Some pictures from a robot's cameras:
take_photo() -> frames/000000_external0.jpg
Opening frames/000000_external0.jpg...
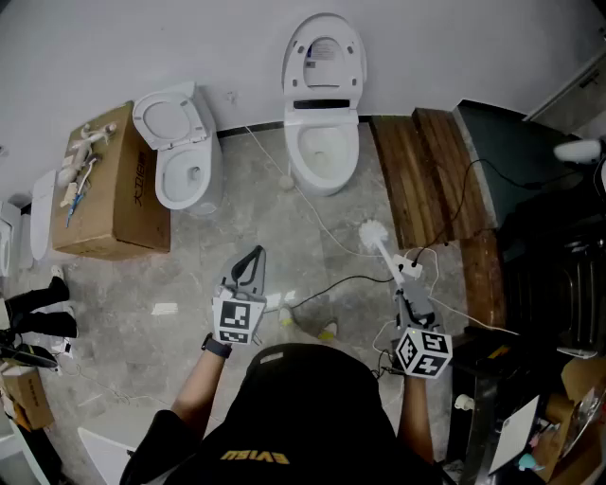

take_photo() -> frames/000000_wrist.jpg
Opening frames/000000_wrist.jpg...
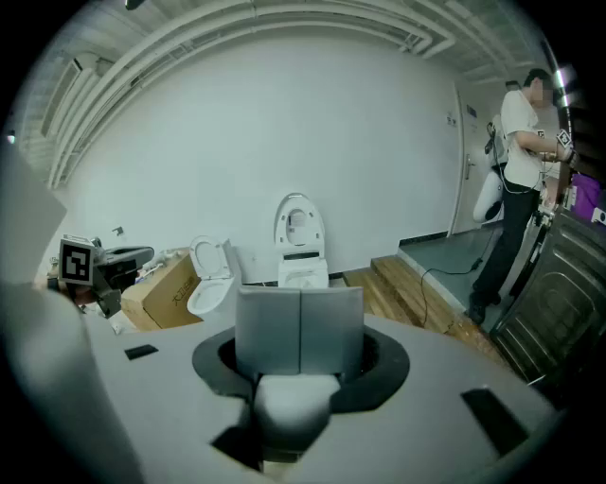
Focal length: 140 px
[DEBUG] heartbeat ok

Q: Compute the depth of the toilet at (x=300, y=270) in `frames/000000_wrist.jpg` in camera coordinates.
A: Approximately 1.19 m.
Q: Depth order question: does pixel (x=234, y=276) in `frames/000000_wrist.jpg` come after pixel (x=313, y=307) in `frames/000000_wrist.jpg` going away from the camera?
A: Yes.
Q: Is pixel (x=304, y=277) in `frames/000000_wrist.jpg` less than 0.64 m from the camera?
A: No.
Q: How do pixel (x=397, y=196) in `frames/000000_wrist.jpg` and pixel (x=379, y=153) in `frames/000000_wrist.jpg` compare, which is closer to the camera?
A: Pixel (x=379, y=153) in `frames/000000_wrist.jpg`.
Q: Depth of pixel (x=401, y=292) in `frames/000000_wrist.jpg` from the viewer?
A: Approximately 1.07 m.
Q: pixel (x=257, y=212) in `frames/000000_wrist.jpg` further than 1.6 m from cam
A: No.
